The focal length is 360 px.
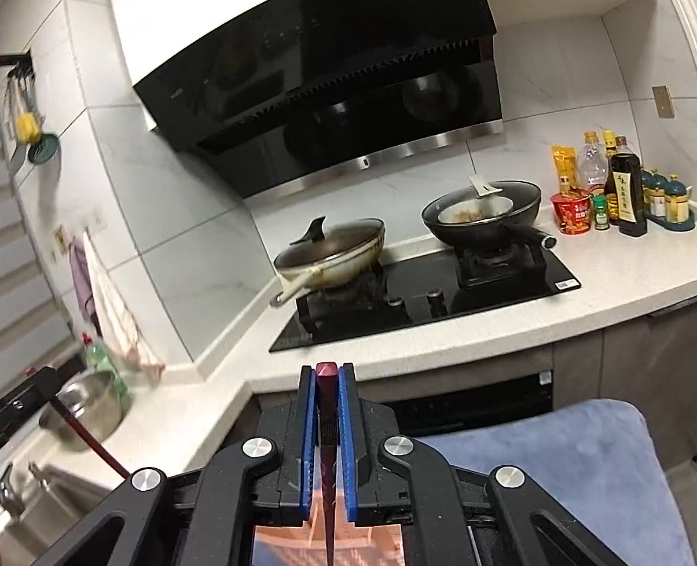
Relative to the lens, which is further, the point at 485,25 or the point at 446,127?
the point at 446,127

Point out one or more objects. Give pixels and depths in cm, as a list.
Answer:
- blue mat (587, 508): 30.2 cm

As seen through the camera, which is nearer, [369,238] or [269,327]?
[369,238]

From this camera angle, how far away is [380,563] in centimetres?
28.1

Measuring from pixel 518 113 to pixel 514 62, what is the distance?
0.570 feet

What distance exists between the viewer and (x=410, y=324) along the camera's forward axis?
30.30 inches

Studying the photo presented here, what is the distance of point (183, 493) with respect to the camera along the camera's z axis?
5.8 centimetres

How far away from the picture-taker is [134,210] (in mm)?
734

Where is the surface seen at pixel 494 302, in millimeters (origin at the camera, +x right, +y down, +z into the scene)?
(315, 41, 731)

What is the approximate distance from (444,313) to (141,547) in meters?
0.766

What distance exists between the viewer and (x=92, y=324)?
2.782 feet

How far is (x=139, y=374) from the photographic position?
88.9 cm

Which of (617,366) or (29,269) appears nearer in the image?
(617,366)

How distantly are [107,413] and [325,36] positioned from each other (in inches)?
40.54

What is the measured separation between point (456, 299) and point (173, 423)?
70.3 centimetres

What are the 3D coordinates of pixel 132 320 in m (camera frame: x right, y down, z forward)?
(-0.554, 0.095, 0.801)

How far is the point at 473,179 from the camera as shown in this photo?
2.719 ft

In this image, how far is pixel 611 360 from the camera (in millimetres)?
604
